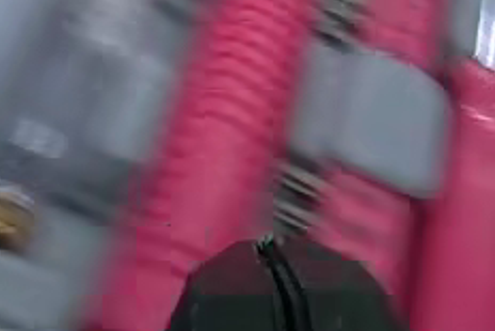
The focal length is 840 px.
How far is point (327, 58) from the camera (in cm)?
16.0
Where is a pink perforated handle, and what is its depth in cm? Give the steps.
Pixel: (208, 182)
Opposite edges: (162, 130), (273, 174)
Size in the image = sqrt((273 - 162)^2 + (174 - 130)^2) = 119 px
True size ≈ 2.0 cm
Distance = focal length * true size / size in the image = 840 * 2.0 / 119 = 14.1 cm
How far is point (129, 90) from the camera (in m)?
0.139
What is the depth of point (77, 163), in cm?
12.8
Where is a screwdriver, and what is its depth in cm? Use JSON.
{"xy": [472, 272], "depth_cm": 14.3}
